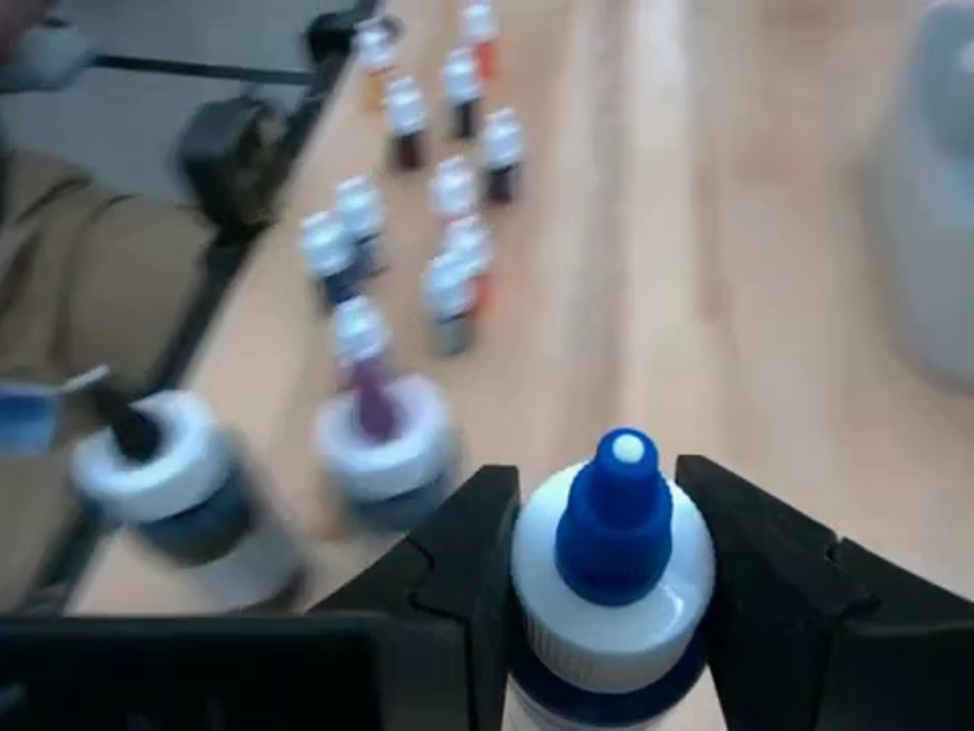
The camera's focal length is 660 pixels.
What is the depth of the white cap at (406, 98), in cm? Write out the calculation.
Actual size ≈ 2.7 cm
Endpoints: (406, 78), (406, 133)
Apparent size = 133 - 78 = 55 px
Distance = focal length · actual size / apparent size = 660 · 2.7 / 55 = 32.4 cm
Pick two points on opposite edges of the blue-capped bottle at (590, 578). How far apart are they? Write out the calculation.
Actual size ≈ 2.5 cm
Endpoints: (512, 578), (713, 578)
Apparent size = 713 - 512 = 201 px
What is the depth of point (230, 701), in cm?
3.7
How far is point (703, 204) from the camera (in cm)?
36.0
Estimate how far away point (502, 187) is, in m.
0.34
